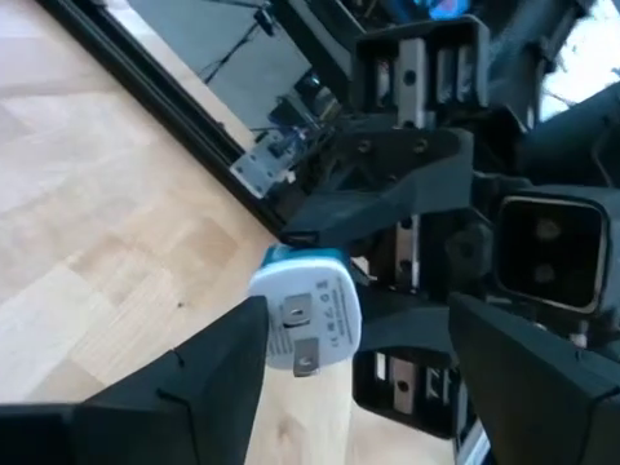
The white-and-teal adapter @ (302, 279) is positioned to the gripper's left.
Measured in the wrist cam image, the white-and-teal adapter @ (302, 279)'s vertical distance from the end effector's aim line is 0.8 cm up.
